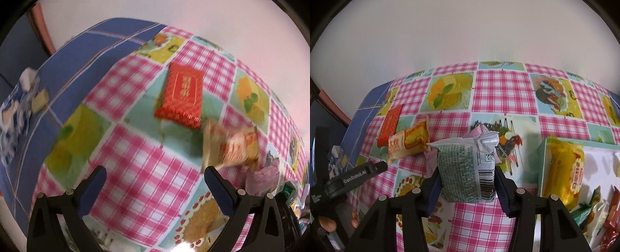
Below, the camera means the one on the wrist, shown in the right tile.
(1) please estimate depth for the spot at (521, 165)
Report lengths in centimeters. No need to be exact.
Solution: Roughly 15 cm from the viewpoint.
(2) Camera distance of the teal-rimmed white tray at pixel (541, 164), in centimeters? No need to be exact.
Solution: I'd say 13 cm.
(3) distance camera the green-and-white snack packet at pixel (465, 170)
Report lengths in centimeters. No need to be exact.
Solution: About 9 cm.
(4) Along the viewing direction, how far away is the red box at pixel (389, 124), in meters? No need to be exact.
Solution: Around 0.24 m.
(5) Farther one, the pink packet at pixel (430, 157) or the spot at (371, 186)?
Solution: The spot at (371, 186).
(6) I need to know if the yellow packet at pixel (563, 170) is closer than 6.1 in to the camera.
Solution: Yes
